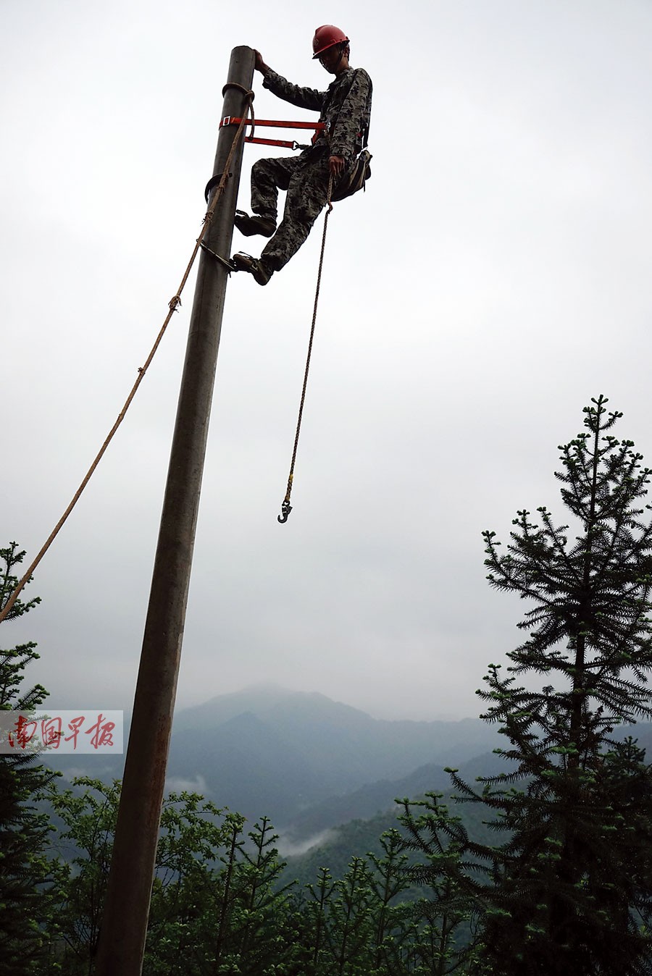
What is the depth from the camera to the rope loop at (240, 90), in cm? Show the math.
Edges: (221, 89), (254, 96)
True span parallel to the image plane ~ 18.4 cm
Span in pixels = sqrt((254 - 221)**2 + (96 - 89)**2) = 34 px
Focal length ~ 610 px
Depth = focal length * true span / span in pixels = 610 * 18.4 / 34 = 330.1 cm
